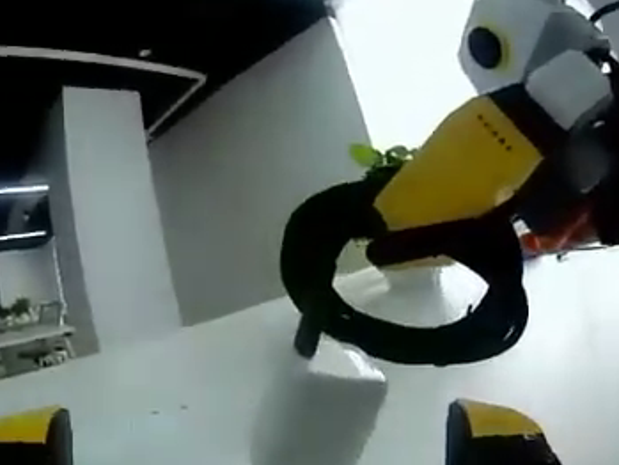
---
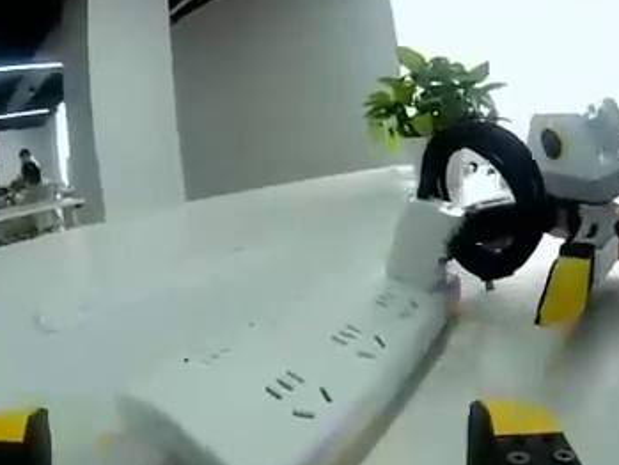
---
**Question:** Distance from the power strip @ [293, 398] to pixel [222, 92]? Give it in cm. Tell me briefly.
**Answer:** About 337.3 cm apart.

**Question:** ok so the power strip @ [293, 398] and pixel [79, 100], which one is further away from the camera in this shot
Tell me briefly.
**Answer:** It would be pixel [79, 100].

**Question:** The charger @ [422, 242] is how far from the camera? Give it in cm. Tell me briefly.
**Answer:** Close to 21.0 cm.

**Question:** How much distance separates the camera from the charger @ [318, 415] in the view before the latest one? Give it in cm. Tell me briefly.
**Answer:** About 11.5 cm.

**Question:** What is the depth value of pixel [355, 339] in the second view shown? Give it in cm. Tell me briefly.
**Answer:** 16.1 cm or so.

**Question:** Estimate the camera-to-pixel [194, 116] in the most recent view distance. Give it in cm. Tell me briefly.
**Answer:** 340.6 cm or so.

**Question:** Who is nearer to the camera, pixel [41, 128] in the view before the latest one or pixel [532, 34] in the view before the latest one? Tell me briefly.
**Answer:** Pixel [532, 34] in the view before the latest one is nearer the lens.

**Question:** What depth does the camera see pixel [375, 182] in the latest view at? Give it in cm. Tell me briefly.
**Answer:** That's 109.2 cm.

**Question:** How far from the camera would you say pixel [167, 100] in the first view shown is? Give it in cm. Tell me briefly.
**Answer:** 317.3 cm, roughly.

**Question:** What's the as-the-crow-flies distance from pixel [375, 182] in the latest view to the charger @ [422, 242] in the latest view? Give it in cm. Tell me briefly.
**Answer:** It comes to 90.5 cm.

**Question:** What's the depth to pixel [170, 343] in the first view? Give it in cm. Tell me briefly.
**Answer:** About 79.5 cm from the camera.

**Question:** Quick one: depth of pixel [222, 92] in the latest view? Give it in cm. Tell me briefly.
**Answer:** That's 314.0 cm.

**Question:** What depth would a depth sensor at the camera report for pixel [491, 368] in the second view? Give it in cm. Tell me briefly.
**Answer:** 17.3 cm or so.

